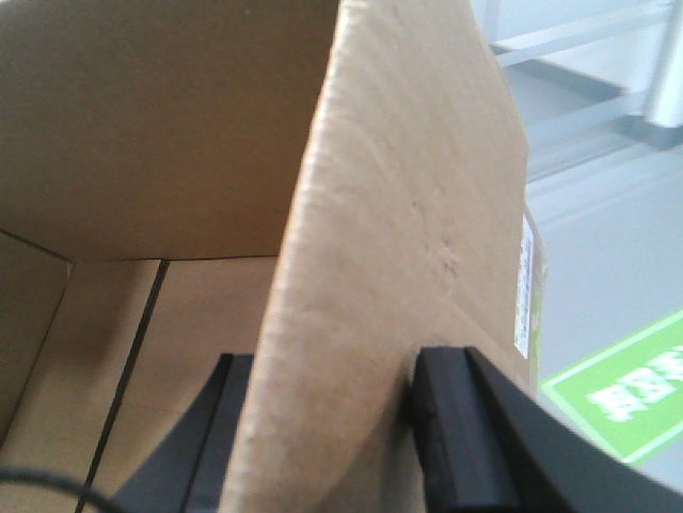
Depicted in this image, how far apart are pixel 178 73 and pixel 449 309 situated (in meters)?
0.144

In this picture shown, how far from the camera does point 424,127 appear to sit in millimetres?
123

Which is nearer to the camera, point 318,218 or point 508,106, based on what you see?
point 318,218

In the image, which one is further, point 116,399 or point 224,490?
point 116,399

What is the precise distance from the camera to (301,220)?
0.288ft

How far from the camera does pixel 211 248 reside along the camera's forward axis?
367 mm

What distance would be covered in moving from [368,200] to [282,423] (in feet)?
0.144

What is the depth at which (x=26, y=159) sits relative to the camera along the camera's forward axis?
11.99 inches

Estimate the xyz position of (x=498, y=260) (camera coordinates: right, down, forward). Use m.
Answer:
(0.054, 0.008, 0.180)

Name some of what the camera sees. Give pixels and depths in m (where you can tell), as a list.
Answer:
- narrow white label (524, 283): 0.218 m
- green marking (630, 385)
- box (406, 214): 0.115 m

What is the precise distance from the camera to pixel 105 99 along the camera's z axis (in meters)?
0.240

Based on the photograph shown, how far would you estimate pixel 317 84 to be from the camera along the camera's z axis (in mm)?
201

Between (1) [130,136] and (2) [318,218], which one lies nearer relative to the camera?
(2) [318,218]

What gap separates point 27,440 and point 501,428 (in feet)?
1.379

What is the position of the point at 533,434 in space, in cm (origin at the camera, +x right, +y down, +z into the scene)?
(2.8, 2.8, 7.6)

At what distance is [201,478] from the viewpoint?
72mm

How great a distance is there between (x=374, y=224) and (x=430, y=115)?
0.040m

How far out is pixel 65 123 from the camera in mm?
265
